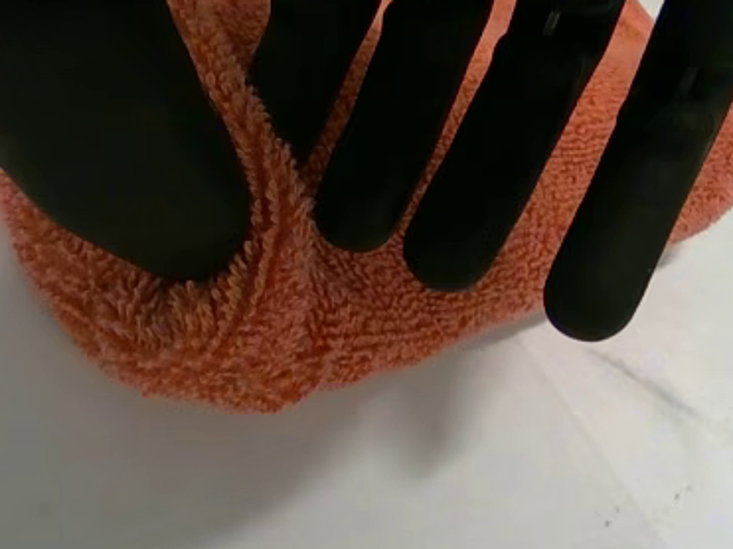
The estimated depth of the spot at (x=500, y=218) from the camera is 5 in.
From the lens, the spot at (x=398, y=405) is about 6 in away.
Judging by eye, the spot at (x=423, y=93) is 5 in from the camera.
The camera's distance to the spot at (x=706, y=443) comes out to 8 in.
